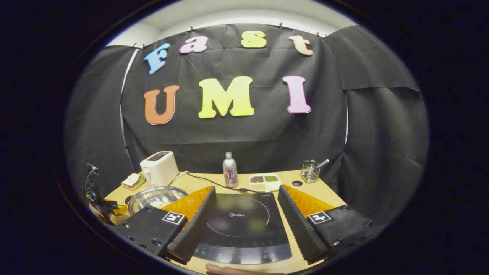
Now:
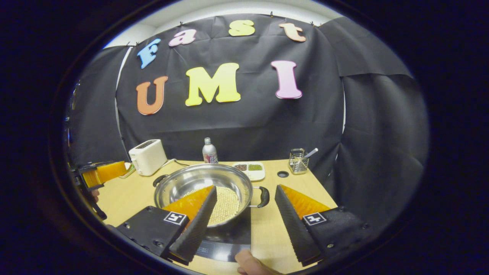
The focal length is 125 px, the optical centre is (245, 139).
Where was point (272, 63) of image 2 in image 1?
[283, 78]
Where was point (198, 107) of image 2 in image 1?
[212, 120]
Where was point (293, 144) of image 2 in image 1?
[302, 155]
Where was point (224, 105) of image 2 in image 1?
[238, 119]
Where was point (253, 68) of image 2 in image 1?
[265, 82]
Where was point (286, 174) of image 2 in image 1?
[300, 183]
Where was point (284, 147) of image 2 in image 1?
[294, 158]
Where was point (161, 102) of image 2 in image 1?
[172, 112]
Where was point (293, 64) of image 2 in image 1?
[303, 79]
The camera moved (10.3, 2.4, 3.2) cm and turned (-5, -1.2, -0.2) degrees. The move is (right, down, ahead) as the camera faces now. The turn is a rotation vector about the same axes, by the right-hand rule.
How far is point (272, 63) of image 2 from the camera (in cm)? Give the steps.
Match in image 1: (283, 78)
Lens distortion: too large to triangulate
Depth by eye ≈ 63.1 cm
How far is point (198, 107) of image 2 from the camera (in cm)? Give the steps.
Match in image 1: (212, 120)
Lens distortion: too large to triangulate
Depth by eye ≈ 73.9 cm
